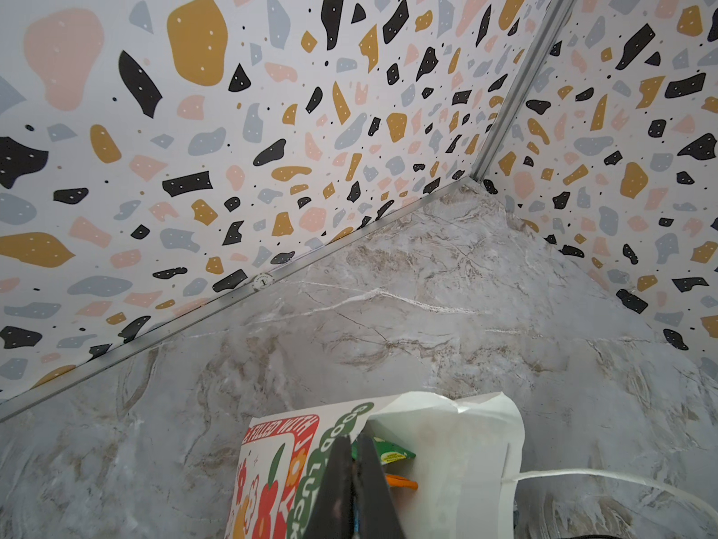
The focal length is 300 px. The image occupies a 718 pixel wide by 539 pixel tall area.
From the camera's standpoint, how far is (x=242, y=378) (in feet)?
1.422

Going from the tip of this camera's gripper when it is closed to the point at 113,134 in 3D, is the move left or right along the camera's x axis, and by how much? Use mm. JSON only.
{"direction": "left", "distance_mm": 230}

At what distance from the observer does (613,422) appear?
0.470 meters

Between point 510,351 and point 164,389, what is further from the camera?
point 510,351

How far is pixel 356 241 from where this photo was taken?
0.613 metres

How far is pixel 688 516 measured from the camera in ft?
1.348

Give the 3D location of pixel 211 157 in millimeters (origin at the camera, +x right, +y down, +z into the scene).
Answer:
(-175, -122, 363)

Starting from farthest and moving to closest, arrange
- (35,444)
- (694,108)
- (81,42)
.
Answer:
1. (694,108)
2. (35,444)
3. (81,42)

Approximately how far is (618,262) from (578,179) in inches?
7.40

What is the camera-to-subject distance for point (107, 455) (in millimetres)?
361

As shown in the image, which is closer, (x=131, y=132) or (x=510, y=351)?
(x=131, y=132)

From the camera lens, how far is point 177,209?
378 mm

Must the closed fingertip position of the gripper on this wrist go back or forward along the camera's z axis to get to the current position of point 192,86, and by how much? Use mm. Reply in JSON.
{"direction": "forward", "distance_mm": 214}

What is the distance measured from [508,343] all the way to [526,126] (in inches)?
18.60

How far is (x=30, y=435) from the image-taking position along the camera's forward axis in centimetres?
36.2

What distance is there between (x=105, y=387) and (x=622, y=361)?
831 millimetres

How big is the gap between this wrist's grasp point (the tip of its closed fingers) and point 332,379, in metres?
0.374

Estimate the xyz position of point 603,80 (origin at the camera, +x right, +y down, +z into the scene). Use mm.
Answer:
(447, -322, 572)

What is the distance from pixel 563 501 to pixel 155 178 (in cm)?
64.2

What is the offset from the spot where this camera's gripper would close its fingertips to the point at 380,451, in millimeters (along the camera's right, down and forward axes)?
(10, 14, 29)

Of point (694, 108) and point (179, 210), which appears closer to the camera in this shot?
point (179, 210)

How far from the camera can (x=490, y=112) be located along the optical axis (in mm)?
687

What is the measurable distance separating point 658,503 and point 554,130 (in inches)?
25.01

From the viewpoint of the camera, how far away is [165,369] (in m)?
0.427

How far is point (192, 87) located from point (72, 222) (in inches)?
7.04

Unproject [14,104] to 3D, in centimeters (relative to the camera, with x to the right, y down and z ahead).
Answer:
(-26.5, -11.8, 23.8)

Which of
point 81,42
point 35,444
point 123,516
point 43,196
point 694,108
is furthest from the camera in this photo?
point 694,108
